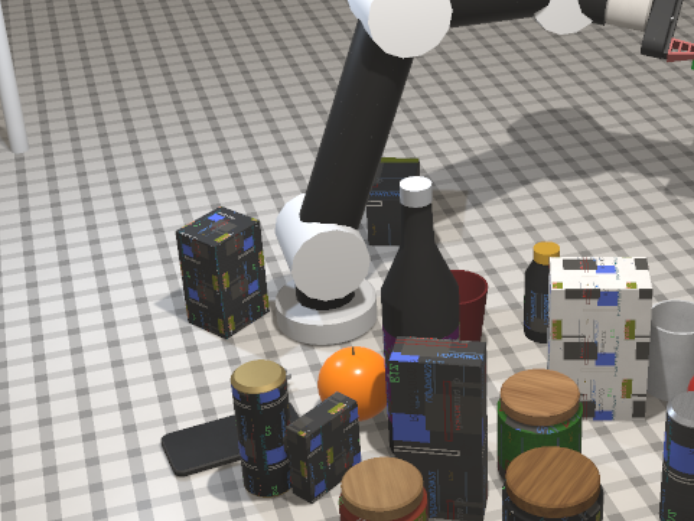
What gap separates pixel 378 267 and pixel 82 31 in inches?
41.94

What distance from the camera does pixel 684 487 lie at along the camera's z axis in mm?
1190

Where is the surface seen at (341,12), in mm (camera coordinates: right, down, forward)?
(-11, -472, 2503)

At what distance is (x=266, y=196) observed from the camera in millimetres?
1865

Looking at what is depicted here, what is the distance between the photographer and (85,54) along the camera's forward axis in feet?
7.826

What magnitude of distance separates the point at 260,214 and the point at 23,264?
31.9cm

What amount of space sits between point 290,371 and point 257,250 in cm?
15.5

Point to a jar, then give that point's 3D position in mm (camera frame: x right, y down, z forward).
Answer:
(551, 517), at (174, 218, 1115)

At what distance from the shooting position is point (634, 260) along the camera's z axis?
134.0cm

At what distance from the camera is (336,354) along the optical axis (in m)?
1.393

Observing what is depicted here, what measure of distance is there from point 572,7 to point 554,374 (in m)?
0.478

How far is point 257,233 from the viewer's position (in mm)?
1544

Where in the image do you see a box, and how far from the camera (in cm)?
[388,199], 168.9 cm

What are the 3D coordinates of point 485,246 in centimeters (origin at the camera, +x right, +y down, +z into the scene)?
(18.0, -1.9, 170.9)

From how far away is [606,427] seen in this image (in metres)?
1.369

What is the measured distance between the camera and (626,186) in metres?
1.826
